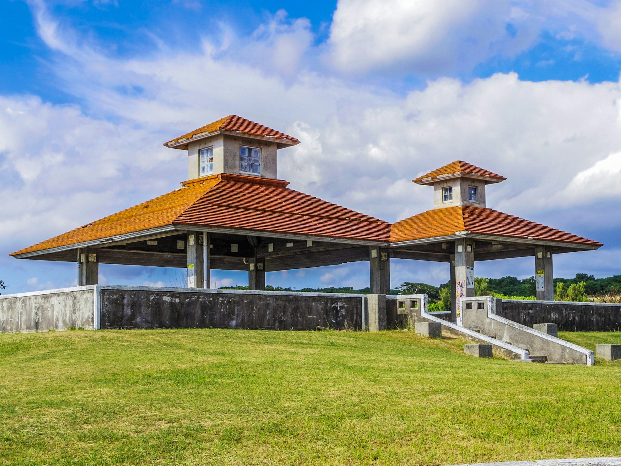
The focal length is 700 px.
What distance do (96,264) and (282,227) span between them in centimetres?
799

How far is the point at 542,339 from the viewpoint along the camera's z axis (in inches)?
771

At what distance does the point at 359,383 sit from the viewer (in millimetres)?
10938

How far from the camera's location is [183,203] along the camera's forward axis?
22953mm

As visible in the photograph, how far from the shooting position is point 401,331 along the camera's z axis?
20.8m

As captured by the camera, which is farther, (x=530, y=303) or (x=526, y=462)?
(x=530, y=303)

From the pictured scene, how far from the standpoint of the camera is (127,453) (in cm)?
735

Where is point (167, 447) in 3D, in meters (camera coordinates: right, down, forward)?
(-1.55, 2.32, 7.55)

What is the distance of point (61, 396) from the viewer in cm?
938

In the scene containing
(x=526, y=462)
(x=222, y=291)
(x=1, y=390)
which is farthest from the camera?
(x=222, y=291)

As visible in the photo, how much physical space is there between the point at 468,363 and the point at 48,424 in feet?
29.9

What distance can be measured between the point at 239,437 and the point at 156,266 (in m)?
23.5

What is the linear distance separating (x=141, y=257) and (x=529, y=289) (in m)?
35.4

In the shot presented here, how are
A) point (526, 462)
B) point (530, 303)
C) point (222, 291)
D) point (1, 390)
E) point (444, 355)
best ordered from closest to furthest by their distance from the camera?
point (526, 462), point (1, 390), point (444, 355), point (222, 291), point (530, 303)

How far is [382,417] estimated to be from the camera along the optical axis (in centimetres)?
881

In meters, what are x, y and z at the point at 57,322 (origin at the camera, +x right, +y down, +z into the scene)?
(-6.68, 2.38, 18.44)

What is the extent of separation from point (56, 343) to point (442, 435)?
9251mm

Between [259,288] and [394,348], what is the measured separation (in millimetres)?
13390

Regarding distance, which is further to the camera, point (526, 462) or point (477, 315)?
point (477, 315)

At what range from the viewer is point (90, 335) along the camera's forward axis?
15523 millimetres

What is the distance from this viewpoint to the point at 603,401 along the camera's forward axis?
1035cm

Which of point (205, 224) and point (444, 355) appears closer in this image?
point (444, 355)

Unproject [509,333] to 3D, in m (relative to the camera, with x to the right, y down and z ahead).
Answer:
(5.82, 2.95, 20.39)
